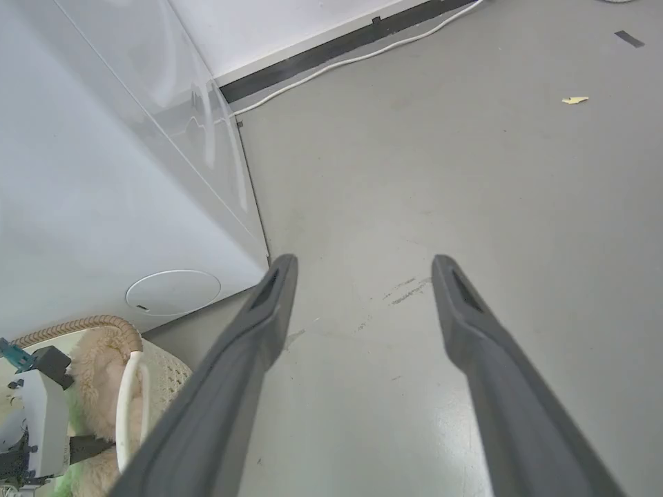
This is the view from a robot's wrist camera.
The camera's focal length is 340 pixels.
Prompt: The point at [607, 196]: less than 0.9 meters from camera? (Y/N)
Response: Y

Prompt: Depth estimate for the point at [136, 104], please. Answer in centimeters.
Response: Somewhere near 30.1 centimeters.

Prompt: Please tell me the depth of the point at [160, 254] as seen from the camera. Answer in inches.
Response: It's 15.3 inches away.

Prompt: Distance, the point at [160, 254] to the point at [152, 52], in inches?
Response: 9.5 inches

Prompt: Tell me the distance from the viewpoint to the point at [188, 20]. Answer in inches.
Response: 26.5 inches.

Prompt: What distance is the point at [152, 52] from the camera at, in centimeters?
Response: Close to 40.4 centimeters.

